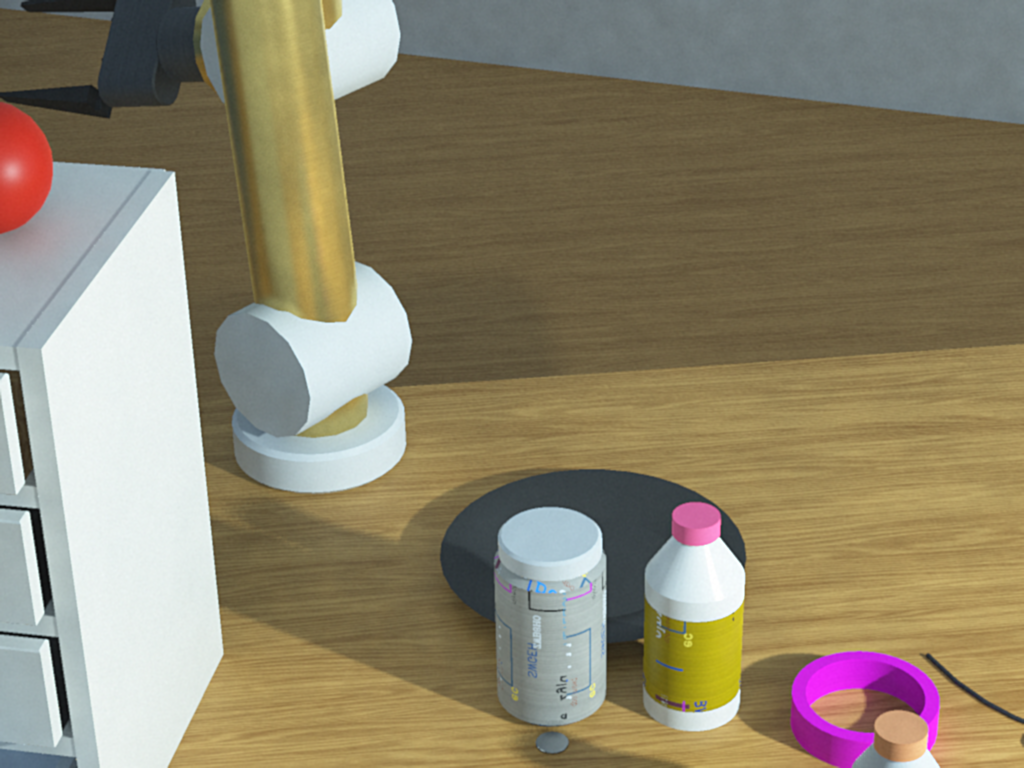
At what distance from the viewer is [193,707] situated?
149.0cm

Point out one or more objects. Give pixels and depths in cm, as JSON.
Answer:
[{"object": "bottle", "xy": [693, 625], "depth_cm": 142.4}, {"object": "coin", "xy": [552, 743], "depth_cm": 145.5}]

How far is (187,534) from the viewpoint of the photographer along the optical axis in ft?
4.749

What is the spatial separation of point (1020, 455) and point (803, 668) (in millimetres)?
356

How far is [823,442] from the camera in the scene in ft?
5.797

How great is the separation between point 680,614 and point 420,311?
2.506m

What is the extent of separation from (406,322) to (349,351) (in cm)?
6.2

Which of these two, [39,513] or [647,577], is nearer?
[39,513]

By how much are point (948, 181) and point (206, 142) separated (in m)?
1.452

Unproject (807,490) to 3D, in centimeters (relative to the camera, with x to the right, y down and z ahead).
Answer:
(22.2, 8.0, 170.9)

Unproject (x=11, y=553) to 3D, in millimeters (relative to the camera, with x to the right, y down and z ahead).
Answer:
(-272, 92, 1238)

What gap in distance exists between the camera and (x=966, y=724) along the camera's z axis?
1467mm

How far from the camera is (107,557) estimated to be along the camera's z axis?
1.304m

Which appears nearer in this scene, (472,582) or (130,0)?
(472,582)

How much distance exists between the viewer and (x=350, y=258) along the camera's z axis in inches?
66.14

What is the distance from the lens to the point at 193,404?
1.438m

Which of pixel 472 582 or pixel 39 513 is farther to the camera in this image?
pixel 472 582

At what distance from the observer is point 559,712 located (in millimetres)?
1460
